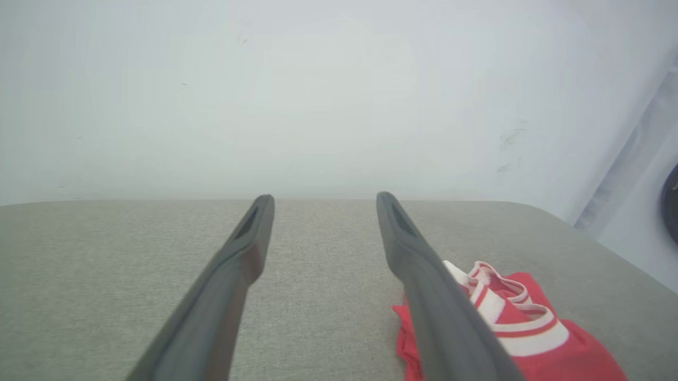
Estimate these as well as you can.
How far is pixel <465, 270> from me, looking through this camera, in metres? Answer in a sentence. Pixel <465, 270> sits about 0.341 metres away.
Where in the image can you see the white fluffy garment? I can't tell, because I don't see any white fluffy garment.
closer one? pixel <519, 126> / pixel <497, 19>
Answer in a sentence. Pixel <497, 19> is the nearer one.
